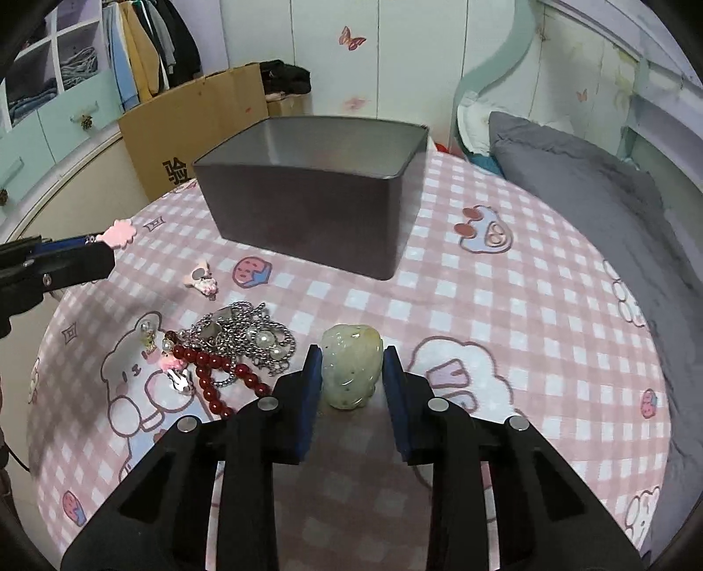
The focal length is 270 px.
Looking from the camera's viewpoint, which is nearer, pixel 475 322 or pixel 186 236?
pixel 475 322

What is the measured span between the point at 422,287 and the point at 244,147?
0.15 m

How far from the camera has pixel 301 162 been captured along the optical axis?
12.5 cm

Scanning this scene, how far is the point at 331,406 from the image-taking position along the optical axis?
115 millimetres

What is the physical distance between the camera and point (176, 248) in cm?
19.4

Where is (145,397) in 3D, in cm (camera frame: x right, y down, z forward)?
(-11.8, 6.4, 11.4)

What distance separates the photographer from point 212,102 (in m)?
0.53

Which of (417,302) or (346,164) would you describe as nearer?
(346,164)

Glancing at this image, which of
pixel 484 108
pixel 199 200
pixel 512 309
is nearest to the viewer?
pixel 512 309

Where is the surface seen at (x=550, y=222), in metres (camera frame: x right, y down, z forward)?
(0.186, -0.059, 0.198)

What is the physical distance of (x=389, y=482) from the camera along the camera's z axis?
91 mm

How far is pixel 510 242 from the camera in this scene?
7.10 inches

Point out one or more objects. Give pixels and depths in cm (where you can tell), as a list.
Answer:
- silver chain [246, 328]
- checked tablecloth [505, 316]: 14.0 cm
- pink charm [120, 232]
- grey tin box [317, 194]: 13.1 cm
- jade pendant [349, 369]: 11.4 cm

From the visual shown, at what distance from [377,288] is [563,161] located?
1101 millimetres

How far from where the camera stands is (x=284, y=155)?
134 mm

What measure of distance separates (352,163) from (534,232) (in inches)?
6.67

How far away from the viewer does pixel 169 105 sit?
509 mm

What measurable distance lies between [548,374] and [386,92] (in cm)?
134.4
